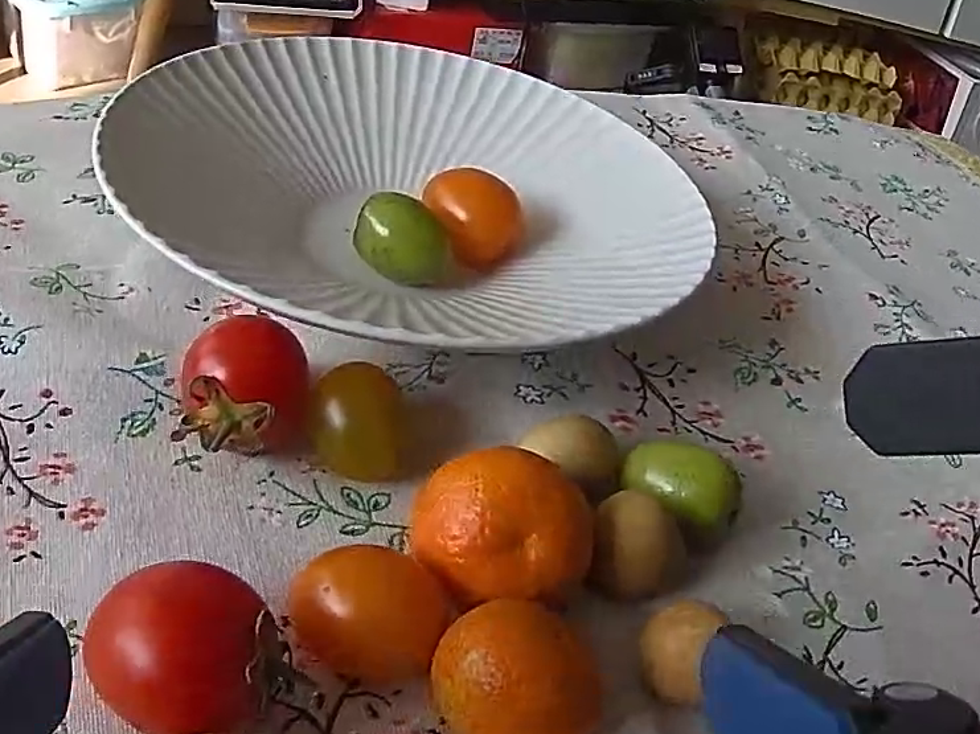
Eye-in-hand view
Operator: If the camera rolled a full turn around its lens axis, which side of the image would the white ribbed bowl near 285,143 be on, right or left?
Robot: Left
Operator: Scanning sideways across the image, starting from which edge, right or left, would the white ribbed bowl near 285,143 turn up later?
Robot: Right
